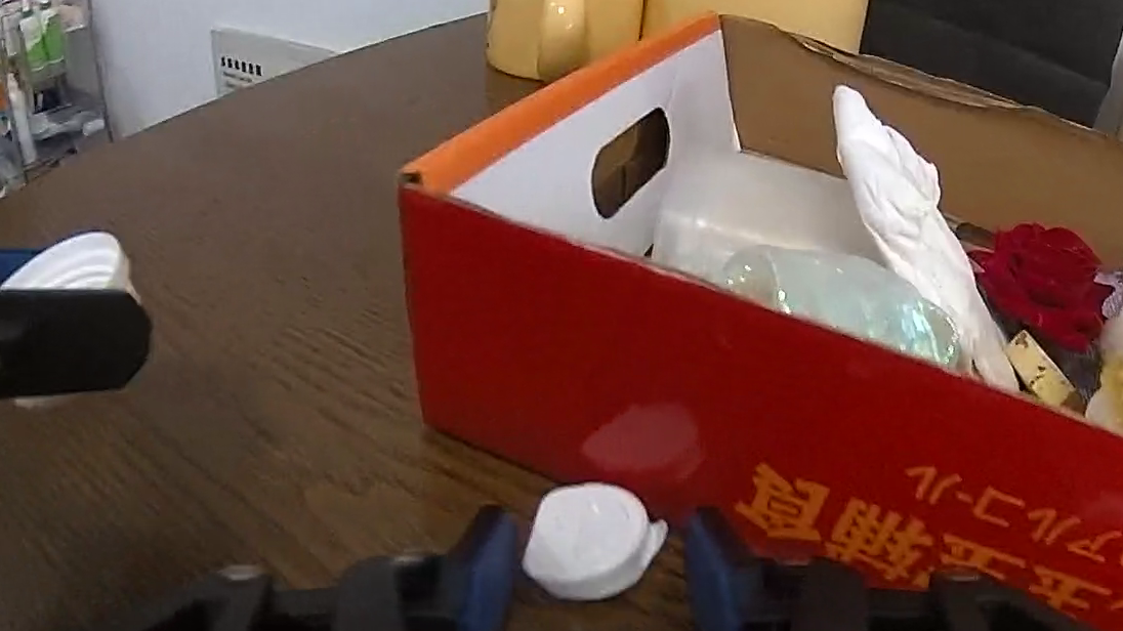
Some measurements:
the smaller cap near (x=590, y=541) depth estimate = 16.0 cm
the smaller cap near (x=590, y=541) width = 2.9 cm
